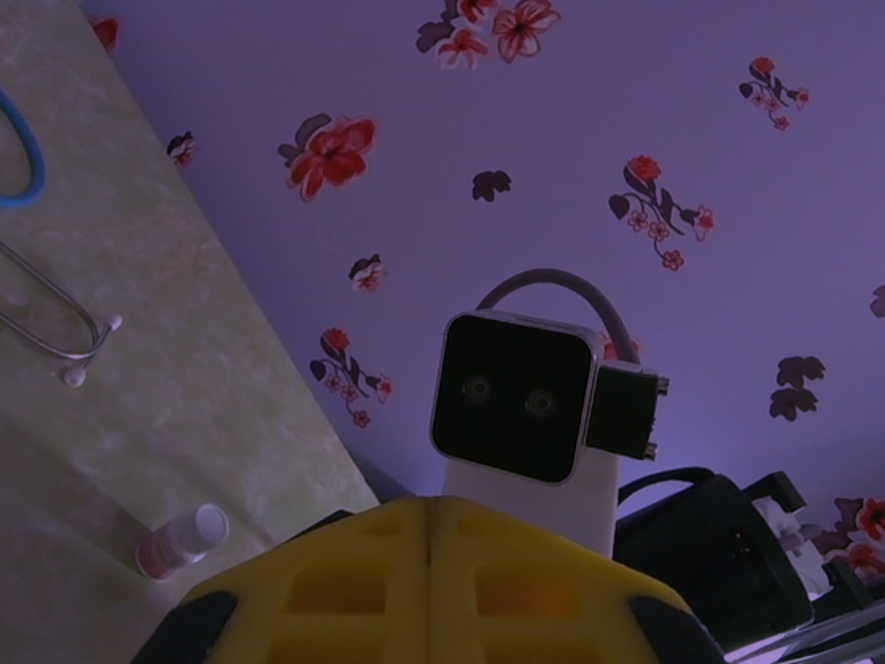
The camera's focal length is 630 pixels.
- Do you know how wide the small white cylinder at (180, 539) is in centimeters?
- My estimate is 2.7 cm.
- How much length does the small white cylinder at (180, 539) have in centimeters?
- I'd guess 5.6 cm.
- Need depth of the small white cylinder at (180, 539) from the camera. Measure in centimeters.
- It's 35.5 cm away.
